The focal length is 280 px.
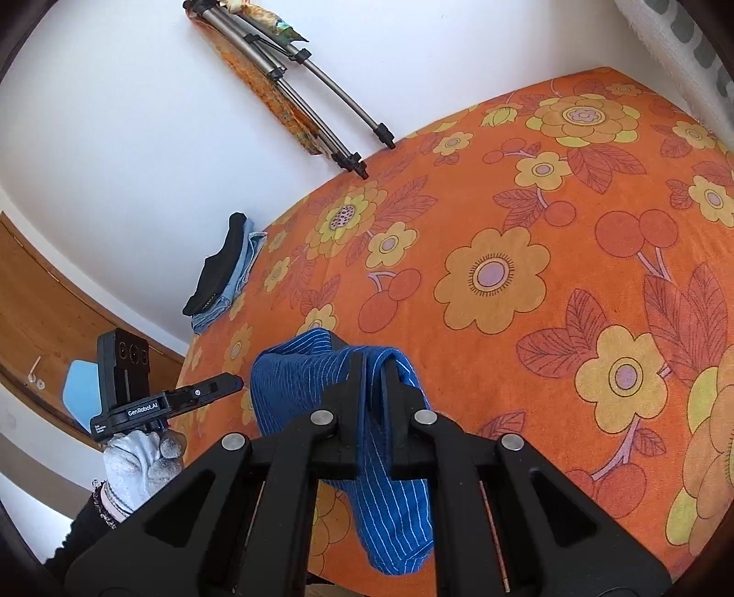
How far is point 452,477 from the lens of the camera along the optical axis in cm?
5.3

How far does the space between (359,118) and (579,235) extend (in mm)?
443

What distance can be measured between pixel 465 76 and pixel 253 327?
0.571 meters

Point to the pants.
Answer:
(294, 391)

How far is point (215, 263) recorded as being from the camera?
672mm

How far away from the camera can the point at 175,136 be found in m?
0.489

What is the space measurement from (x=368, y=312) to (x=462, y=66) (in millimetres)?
442

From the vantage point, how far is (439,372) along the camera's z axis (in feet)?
0.674

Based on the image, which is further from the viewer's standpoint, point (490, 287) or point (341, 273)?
point (341, 273)

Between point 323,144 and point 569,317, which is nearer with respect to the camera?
point 569,317

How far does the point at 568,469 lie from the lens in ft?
0.360

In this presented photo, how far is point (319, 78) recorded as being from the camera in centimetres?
40.0

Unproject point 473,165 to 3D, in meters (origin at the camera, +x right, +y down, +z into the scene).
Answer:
(0.133, -0.159, 0.318)

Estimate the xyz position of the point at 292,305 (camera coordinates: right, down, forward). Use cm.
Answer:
(-10.8, 2.2, 39.5)

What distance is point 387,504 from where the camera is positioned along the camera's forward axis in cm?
10.1

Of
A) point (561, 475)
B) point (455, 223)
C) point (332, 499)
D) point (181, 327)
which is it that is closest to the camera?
point (561, 475)

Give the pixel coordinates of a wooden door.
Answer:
(41, 303)

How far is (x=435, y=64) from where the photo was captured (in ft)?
1.186

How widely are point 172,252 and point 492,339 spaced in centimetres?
105.1
